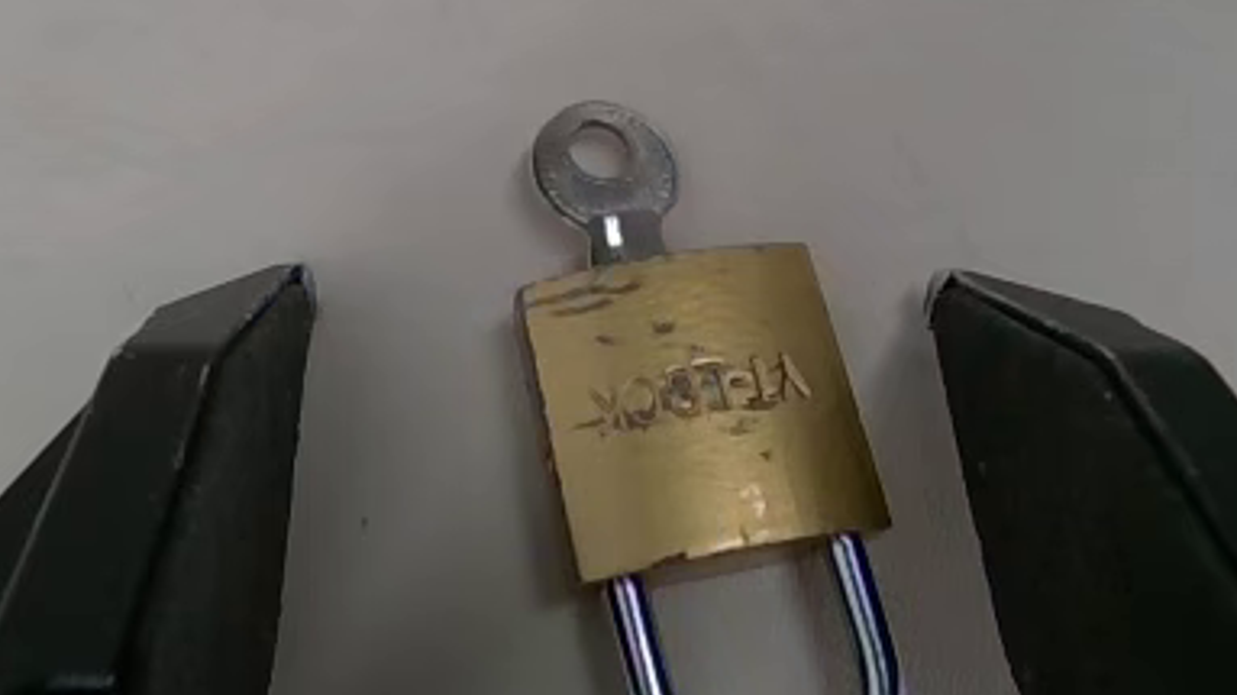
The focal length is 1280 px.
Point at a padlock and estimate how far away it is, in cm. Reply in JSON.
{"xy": [699, 415], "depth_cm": 9.3}
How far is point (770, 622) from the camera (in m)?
0.099
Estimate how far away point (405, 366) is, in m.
0.104
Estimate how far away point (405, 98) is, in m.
0.111
